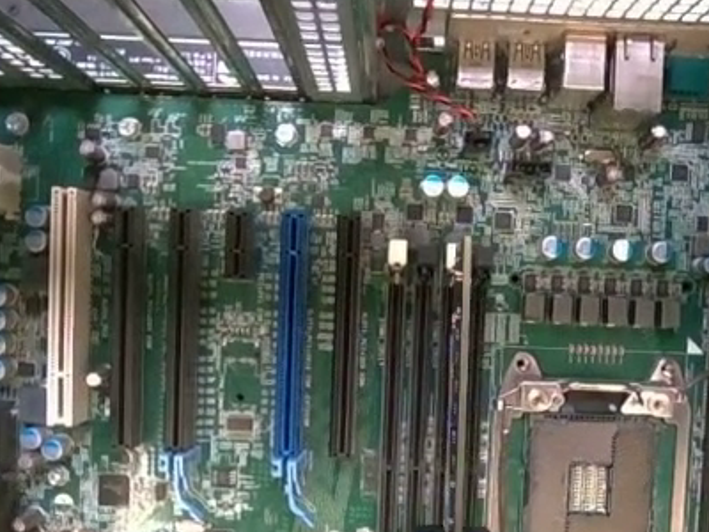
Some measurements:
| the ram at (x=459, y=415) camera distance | 10.1 inches |
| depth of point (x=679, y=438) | 10.1 inches |
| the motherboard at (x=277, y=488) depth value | 10.4 inches |
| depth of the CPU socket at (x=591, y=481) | 10.1 inches |
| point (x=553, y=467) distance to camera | 10.1 inches |
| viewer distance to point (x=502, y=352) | 10.3 inches |
